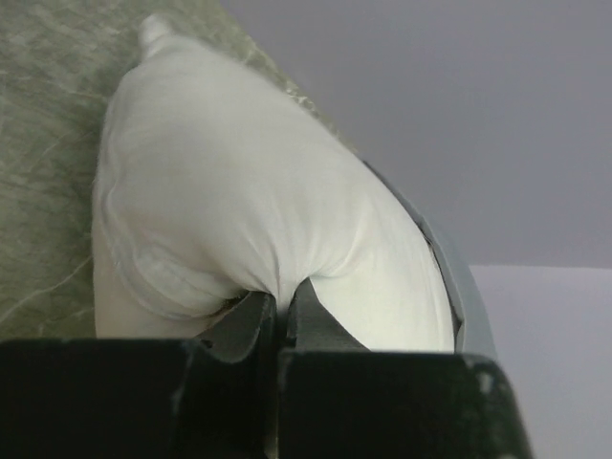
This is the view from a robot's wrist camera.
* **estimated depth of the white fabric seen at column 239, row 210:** 140 mm
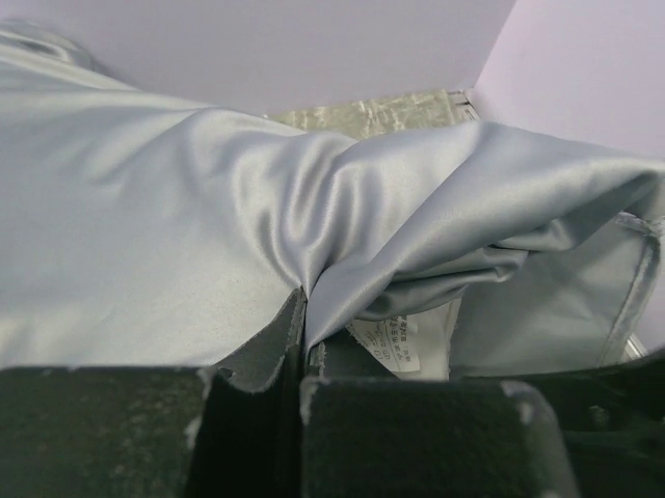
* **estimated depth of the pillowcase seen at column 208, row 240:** 185 mm
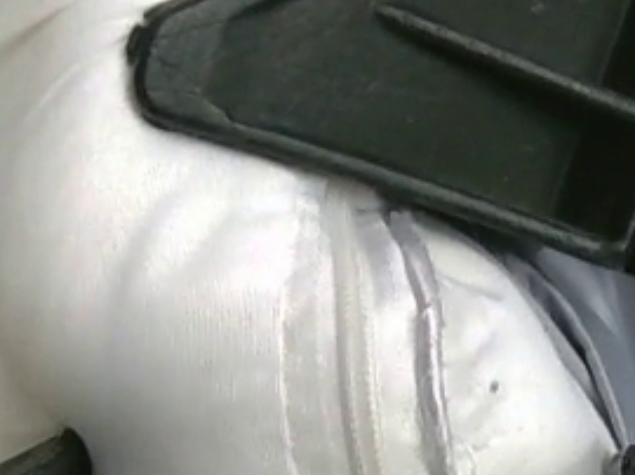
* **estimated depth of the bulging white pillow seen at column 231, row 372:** 115 mm
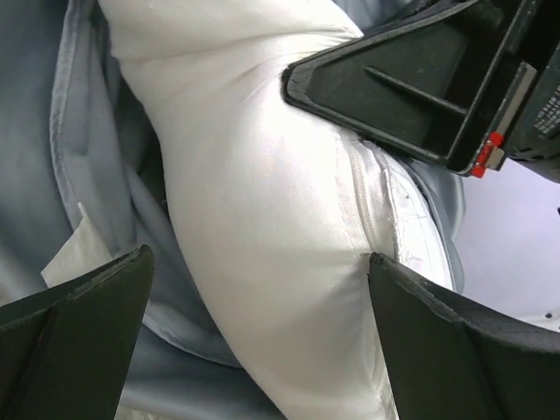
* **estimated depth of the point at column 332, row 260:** 141 mm
